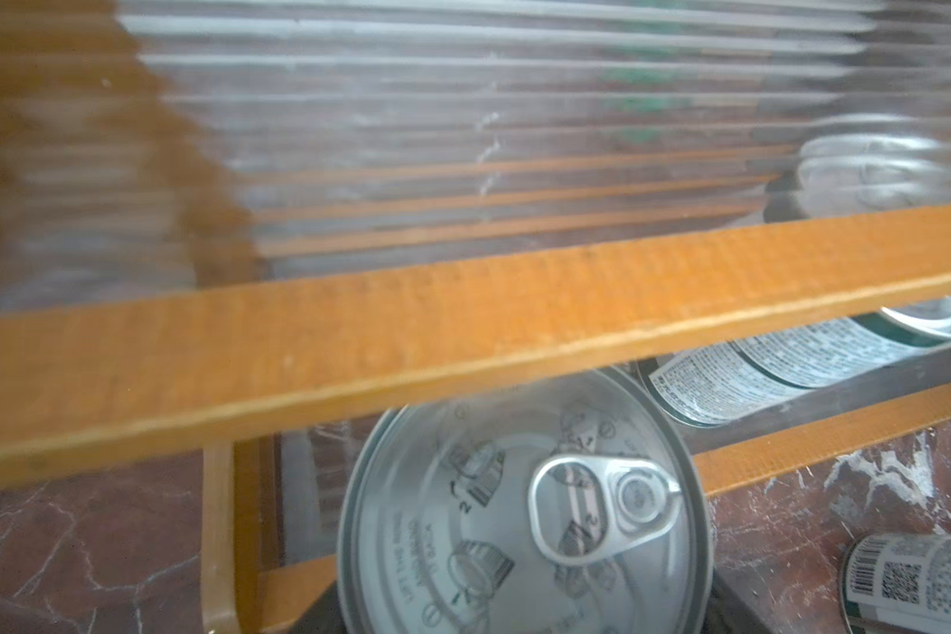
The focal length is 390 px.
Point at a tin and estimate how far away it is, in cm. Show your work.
Location: (524, 522)
Edge pixels: (339, 534), (708, 534)
Size in the image = 708 - 339 = 369 px
True size ~ 7.4 cm
Depth = focal length * true size / size in the image = 390 * 7.4 / 369 = 7.8 cm
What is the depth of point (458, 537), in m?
0.08
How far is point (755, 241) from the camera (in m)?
0.08
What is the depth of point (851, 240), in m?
0.08
